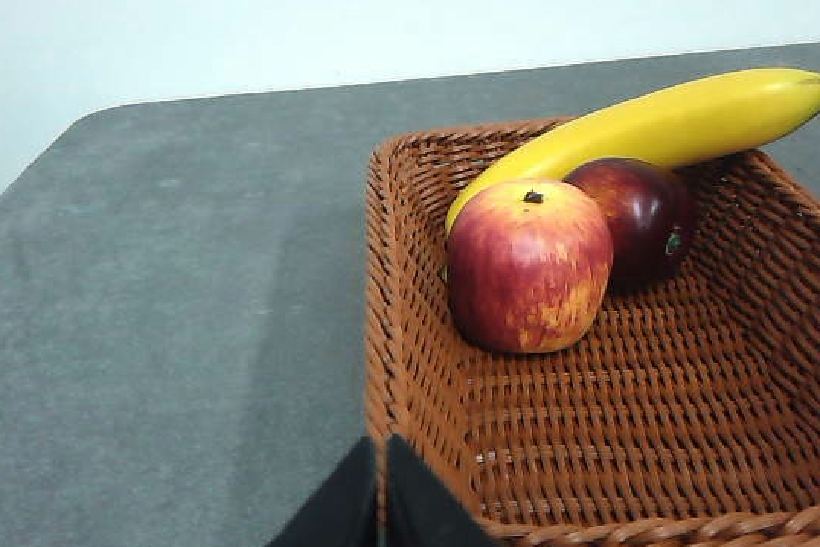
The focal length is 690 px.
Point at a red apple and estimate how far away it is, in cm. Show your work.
Location: (528, 247)
Endpoints: (529, 180), (529, 352)
Size in the image = 352 - 180 = 172 px
Real size ≈ 7.3 cm
Distance = focal length × real size / size in the image = 690 × 7.3 / 172 = 29.3 cm
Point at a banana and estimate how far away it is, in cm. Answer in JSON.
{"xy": [717, 115], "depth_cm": 33.0}
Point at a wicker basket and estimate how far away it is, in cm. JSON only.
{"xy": [669, 456], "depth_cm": 25.8}
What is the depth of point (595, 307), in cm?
29.7
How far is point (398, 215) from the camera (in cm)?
33.3
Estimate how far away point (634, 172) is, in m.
0.326
